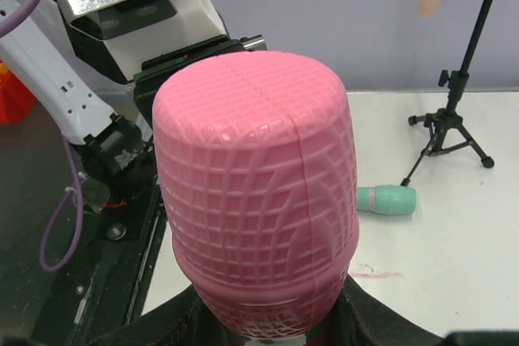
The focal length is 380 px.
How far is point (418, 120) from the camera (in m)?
0.654
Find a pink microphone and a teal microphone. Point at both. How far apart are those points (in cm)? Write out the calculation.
Pink microphone: pixel (253, 127), depth ≈ 5.8 cm
Teal microphone: pixel (387, 199), depth ≈ 55.3 cm
Gap in the image plane ≈ 14.6 cm
Depth gap = 55.3 - 5.8 = 49.5 cm
Straight-line distance = √(gap in the image plane² + depth gap²) = √(14.6² + 49.5²) = 51.6 cm
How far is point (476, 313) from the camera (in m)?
0.490
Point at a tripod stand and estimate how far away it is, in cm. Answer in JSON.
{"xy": [446, 119], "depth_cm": 55.5}
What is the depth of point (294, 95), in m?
0.064
